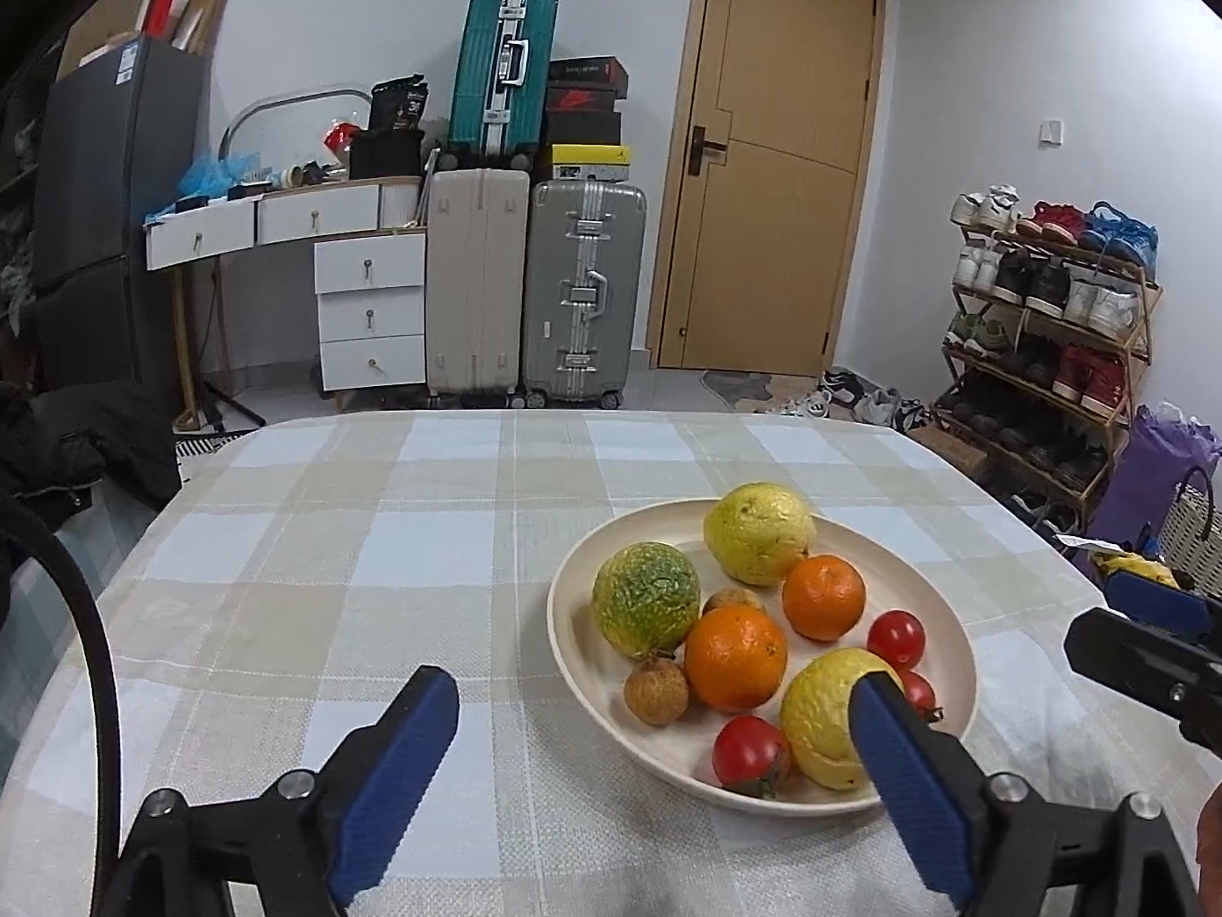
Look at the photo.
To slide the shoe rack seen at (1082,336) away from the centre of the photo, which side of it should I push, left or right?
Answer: left
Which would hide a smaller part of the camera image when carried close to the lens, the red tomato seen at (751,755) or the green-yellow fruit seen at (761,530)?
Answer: the red tomato
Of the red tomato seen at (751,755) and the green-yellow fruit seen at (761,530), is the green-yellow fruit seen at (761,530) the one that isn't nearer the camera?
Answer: yes
